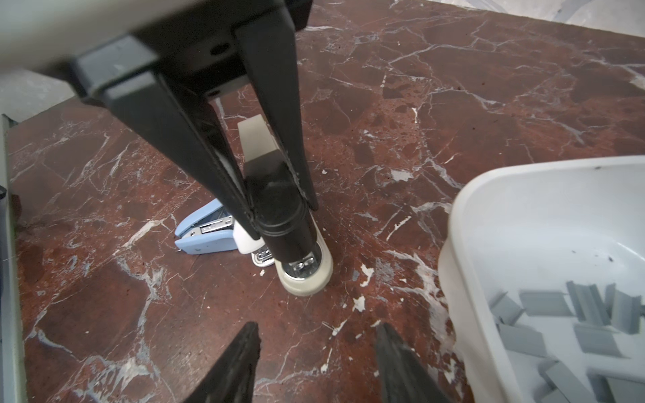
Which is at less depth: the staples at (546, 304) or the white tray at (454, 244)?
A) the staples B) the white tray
B
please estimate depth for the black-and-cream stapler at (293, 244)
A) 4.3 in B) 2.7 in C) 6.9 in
A
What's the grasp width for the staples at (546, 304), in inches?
0.6 in
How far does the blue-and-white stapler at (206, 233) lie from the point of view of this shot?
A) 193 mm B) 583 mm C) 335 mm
A
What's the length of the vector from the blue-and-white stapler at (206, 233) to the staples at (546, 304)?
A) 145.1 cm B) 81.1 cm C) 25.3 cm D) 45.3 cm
C
